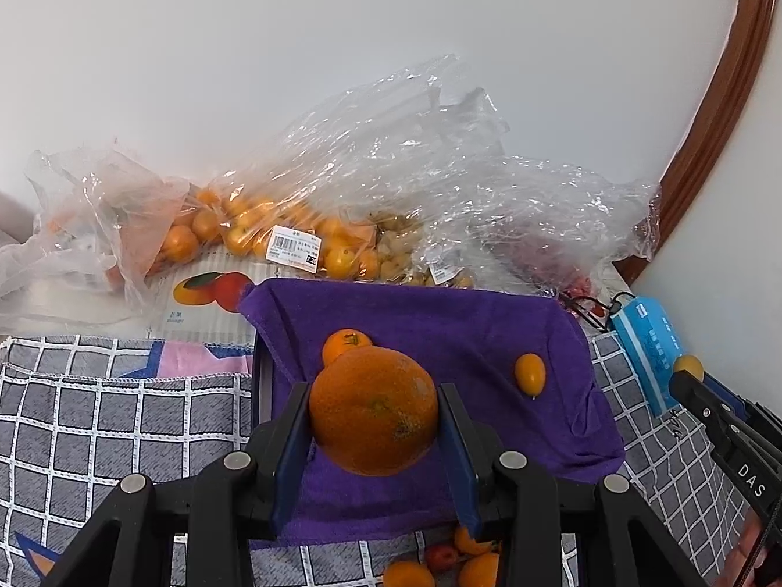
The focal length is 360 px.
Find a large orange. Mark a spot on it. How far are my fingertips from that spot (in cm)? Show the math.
Where the fingertips would meet: at (373, 394), depth ≈ 13.1 cm
Large orange: at (374, 400), depth ≈ 9.6 cm
Forward = object depth − fingertip depth = 9.6 − 13.1 = -3.5 cm
Right of the fingertips ≈ 0.0 cm
Down from the fingertips ≈ -0.8 cm
Straight-line distance = √(forward² + right² + down²) = √((-3.5)² + 0.0² + (-0.8)²) = 3.6 cm
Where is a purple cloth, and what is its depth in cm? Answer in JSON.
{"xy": [468, 337], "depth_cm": 34.9}
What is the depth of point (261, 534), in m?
0.064
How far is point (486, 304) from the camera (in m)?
0.356
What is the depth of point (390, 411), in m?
0.095
